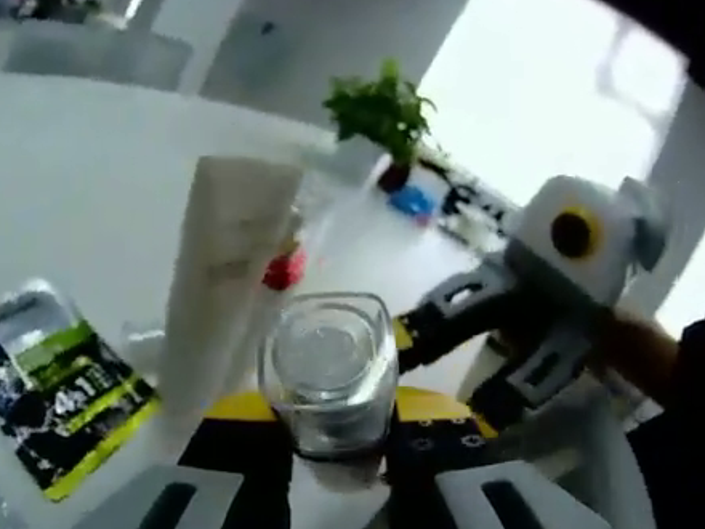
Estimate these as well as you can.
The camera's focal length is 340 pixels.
Operator: Pixel column 470, row 32 and pixel column 539, row 356: which is further from the camera?
Robot: Pixel column 470, row 32.
Operator: Pixel column 145, row 140 and pixel column 164, row 361: which is further from the camera?
Robot: Pixel column 145, row 140.
Operator: Pixel column 596, row 348 and pixel column 82, row 169: which is further from the camera?
Robot: Pixel column 82, row 169.
